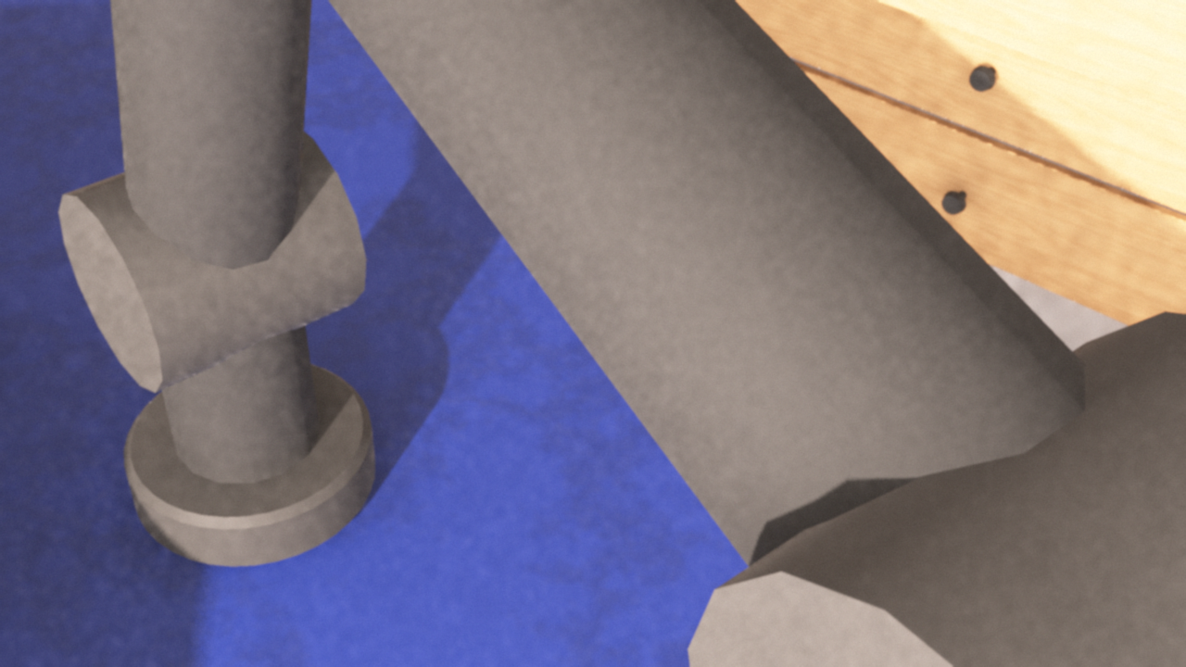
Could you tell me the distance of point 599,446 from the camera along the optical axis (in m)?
0.770

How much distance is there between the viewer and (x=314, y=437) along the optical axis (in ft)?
2.350

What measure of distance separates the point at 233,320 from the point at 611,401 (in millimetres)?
251

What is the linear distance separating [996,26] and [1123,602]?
124.6 centimetres

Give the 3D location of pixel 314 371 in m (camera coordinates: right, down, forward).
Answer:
(-0.148, 0.020, 0.759)

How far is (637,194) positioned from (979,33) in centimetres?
119.5

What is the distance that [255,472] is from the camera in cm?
69.2

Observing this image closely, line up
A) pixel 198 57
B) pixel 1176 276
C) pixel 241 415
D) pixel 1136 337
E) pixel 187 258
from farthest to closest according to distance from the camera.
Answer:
pixel 1176 276, pixel 241 415, pixel 187 258, pixel 198 57, pixel 1136 337

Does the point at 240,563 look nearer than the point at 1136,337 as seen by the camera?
No

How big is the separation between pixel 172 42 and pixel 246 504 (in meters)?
0.261

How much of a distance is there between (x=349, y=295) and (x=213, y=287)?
0.073m

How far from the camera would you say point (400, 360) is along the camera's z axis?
32.27 inches

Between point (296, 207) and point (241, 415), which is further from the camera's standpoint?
point (241, 415)

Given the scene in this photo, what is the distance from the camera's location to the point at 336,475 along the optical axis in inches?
27.60

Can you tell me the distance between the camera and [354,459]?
711 millimetres

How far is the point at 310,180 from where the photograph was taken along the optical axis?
627mm

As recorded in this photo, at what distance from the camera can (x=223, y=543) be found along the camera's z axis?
0.685m

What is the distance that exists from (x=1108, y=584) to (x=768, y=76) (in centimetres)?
12.2

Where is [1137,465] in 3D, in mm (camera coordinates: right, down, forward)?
(85, 21, 223)

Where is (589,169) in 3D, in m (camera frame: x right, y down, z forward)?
(-0.001, -0.032, 0.277)

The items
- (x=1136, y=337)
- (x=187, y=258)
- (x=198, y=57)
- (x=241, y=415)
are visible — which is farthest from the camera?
(x=241, y=415)

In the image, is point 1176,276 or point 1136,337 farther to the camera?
point 1176,276

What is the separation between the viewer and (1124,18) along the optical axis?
1.277 metres
